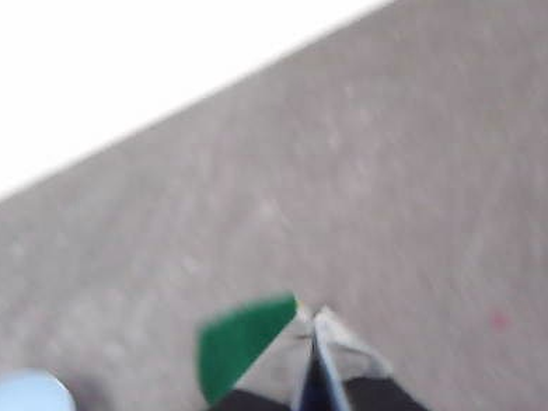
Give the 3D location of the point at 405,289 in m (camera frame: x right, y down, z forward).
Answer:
(0.077, 0.049, 0.362)

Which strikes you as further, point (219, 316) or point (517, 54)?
point (517, 54)

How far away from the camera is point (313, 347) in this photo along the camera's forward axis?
0.113m

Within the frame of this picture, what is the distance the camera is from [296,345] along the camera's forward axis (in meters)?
0.112

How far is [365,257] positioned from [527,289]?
0.374 ft

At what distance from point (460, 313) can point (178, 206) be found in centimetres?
34.5

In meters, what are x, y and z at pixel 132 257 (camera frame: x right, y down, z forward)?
(-0.127, 0.047, 0.577)

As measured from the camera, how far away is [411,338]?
33.2cm

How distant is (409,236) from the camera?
0.396 m

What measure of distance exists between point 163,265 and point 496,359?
312 mm

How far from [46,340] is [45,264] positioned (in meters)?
0.144

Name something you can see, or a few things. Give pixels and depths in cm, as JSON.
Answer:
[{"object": "cloth", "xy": [241, 344], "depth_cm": 34.8}]

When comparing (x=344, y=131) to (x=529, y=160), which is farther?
(x=344, y=131)

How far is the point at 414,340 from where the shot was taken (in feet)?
1.084

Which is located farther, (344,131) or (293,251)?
(344,131)

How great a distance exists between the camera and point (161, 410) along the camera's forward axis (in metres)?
0.395

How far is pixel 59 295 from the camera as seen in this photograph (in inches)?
23.38

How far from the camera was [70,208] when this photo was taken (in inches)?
30.15
